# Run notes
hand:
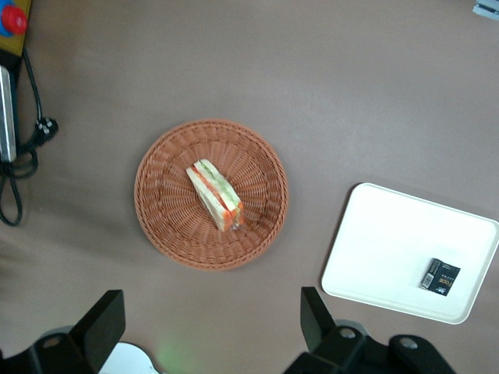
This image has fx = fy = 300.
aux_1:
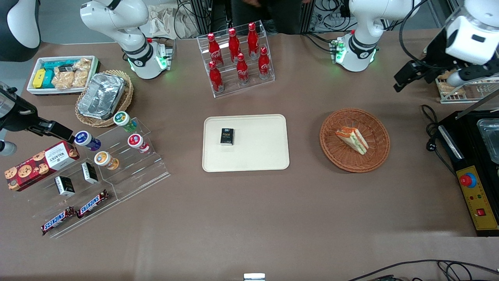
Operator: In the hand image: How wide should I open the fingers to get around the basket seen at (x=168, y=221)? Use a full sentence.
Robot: The basket seen at (x=168, y=221) is approximately 0.295 m in width.
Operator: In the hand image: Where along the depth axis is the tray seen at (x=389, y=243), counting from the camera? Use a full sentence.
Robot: The distance from the camera to the tray seen at (x=389, y=243) is 0.678 m.
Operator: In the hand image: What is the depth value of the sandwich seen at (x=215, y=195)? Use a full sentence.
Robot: The sandwich seen at (x=215, y=195) appears at a camera distance of 0.526 m.
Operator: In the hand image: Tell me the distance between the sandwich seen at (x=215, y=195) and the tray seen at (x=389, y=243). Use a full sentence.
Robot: distance from the sandwich seen at (x=215, y=195) to the tray seen at (x=389, y=243) is roughly 0.417 m
